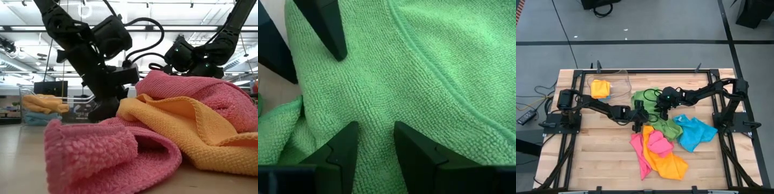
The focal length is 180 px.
### Relative to the gripper's current aim, how far over and up or down is the green towel near 376,115? Answer in meters. Tell me briefly.
Translate 0.001 metres to the left and 0.007 metres up.

### How far does the camera sit from the green towel near 376,115? Answer in meters. Tell me briefly.
I'd estimate 0.109 metres.

